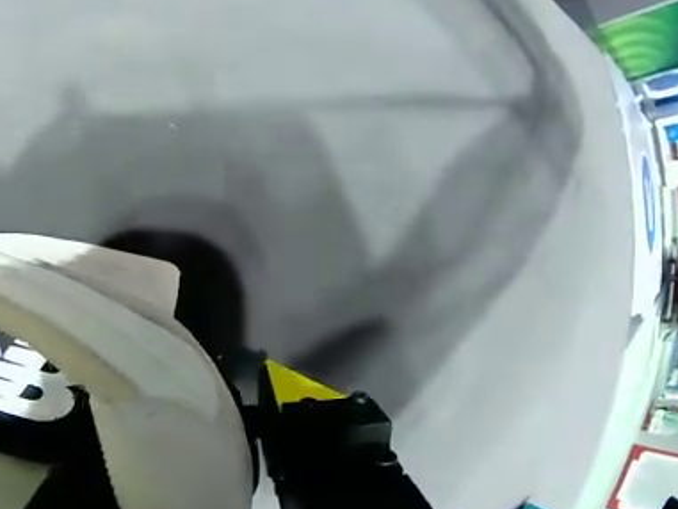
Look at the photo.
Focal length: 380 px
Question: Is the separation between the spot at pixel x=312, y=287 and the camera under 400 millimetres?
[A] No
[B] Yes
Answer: B

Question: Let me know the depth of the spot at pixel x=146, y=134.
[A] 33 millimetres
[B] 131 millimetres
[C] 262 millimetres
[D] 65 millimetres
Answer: B

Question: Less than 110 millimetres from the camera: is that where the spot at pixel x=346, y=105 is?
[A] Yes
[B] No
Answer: B

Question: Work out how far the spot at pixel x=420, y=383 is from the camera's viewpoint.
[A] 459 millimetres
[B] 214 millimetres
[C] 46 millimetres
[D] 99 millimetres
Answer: B

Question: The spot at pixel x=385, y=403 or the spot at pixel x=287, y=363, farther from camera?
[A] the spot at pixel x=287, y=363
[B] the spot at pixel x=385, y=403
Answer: B

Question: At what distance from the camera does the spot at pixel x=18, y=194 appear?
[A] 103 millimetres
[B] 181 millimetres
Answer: A

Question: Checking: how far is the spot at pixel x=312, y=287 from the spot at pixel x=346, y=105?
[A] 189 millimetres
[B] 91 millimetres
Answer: B

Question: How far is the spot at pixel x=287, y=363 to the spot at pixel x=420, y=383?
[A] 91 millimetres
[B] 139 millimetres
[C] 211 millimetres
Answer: A

